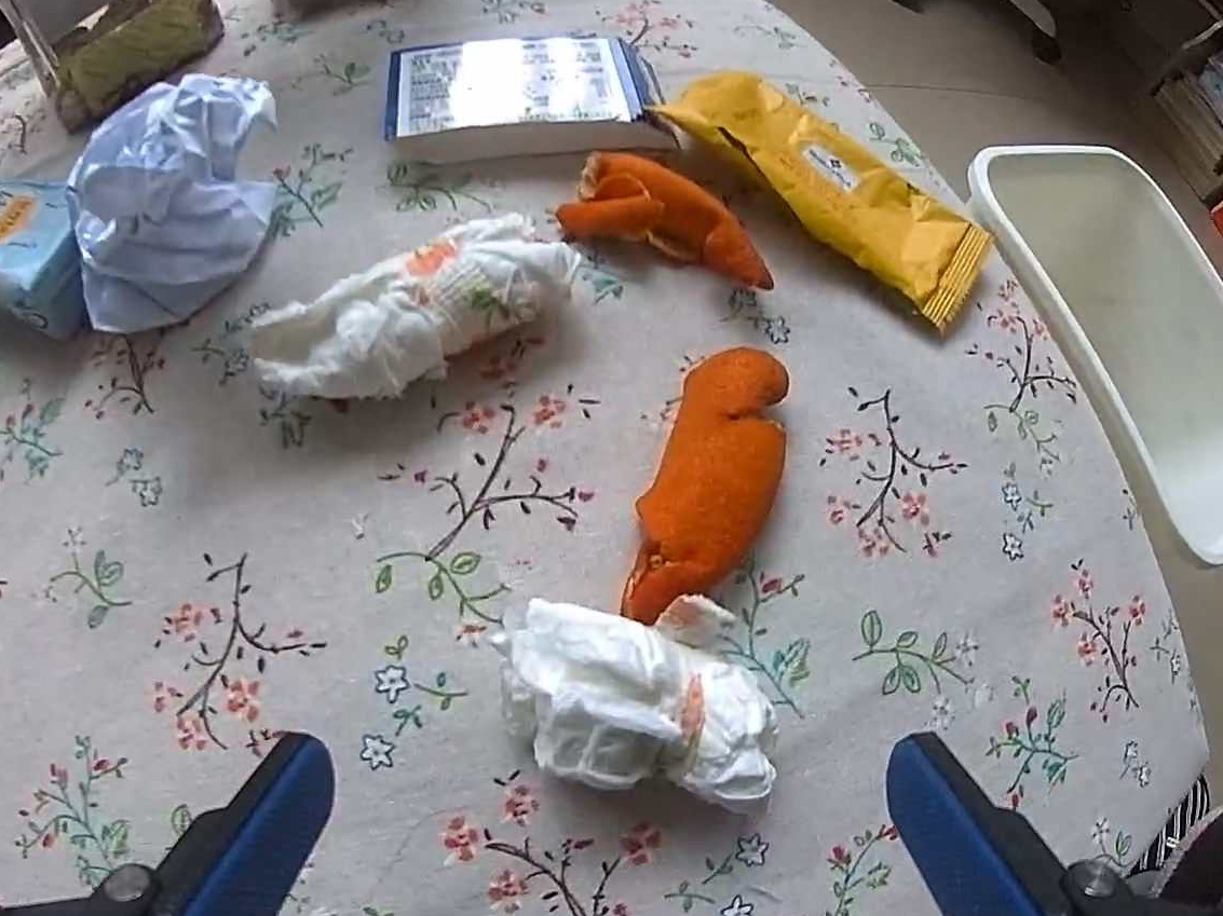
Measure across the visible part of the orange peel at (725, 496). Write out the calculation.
Real span ≈ 3.1 cm
Edges: (656, 468), (770, 514)
Span in pixels = √((770 − 656)² + (514 − 468)²) = 123 px
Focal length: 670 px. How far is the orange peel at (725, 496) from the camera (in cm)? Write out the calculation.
Depth = focal length × real span ÷ span in pixels = 670 × 3.1 ÷ 123 = 16.9 cm
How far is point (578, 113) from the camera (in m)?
0.19
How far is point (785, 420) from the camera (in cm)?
19.1
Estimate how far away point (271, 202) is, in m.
0.18
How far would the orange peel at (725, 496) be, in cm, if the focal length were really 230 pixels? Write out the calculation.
Depth = focal length × real span ÷ span in pixels = 230 × 3.1 ÷ 123 = 5.8 cm
